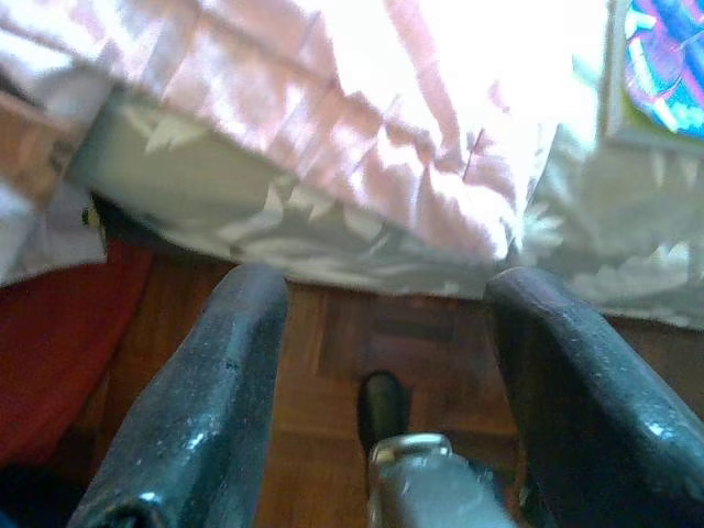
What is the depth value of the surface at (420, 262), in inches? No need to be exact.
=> The depth is 15 in.
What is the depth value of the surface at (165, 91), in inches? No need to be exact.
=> The depth is 10 in.
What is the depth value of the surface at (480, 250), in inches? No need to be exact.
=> The depth is 11 in.
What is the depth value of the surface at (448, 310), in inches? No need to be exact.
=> The depth is 28 in.
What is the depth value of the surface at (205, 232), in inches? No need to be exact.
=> The depth is 15 in.
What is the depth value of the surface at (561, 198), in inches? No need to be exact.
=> The depth is 12 in.
